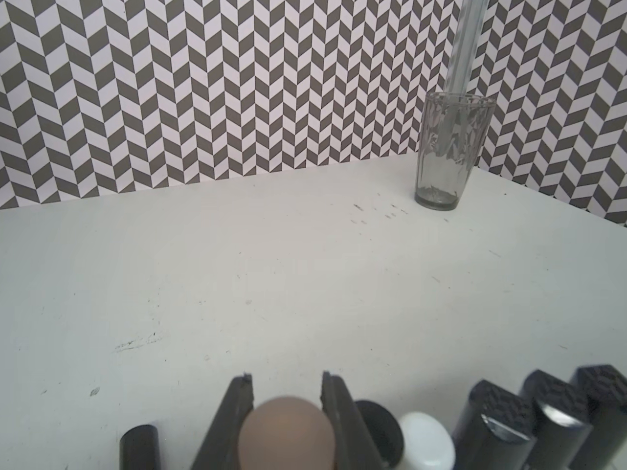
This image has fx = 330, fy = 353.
The camera is separated from the beige lipstick @ [284, 431] by 7.3 centimeters.
